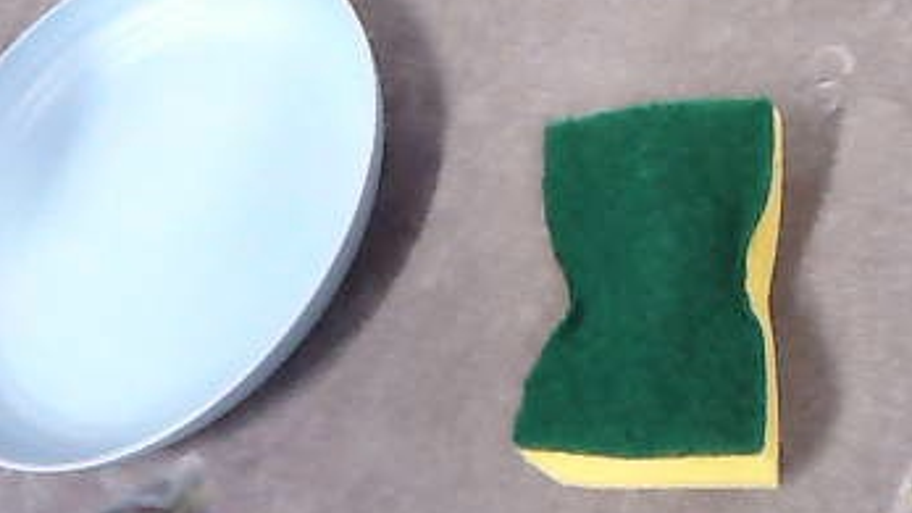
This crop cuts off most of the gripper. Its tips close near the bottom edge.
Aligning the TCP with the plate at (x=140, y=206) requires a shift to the left.
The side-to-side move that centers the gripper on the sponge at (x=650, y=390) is 0.022 m to the right.
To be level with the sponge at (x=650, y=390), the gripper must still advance 0.148 m.
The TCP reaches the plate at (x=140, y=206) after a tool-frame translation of 0.153 m to the left, 0.062 m down and 0.297 m forward.
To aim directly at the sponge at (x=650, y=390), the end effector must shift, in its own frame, down.
